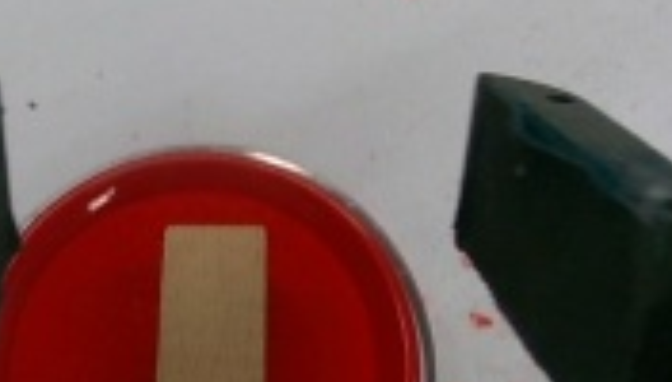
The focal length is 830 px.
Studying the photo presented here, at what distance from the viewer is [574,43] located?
0.597 feet

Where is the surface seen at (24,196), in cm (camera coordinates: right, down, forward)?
(-6.3, 0.1, 16.1)

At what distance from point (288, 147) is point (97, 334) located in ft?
0.18

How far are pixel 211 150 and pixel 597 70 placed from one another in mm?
82

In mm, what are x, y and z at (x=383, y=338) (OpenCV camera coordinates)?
(7, 24, 141)

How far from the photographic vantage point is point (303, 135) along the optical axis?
0.17m

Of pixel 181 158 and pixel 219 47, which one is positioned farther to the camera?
pixel 219 47

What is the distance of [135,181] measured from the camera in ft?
0.49

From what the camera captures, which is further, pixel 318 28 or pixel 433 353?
pixel 318 28

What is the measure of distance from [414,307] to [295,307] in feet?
0.07

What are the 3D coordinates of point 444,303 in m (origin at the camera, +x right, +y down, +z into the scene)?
(0.019, 0.021, 0.158)

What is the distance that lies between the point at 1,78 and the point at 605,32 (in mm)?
128

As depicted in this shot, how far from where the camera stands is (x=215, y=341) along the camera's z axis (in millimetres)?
115

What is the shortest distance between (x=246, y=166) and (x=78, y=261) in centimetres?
3.5

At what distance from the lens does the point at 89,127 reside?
0.552 ft

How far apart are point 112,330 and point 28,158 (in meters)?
0.05

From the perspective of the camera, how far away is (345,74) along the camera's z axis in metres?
0.18

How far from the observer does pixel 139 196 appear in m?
0.15

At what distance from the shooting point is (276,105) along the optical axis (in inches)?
6.80

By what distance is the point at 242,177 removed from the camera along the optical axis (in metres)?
0.15
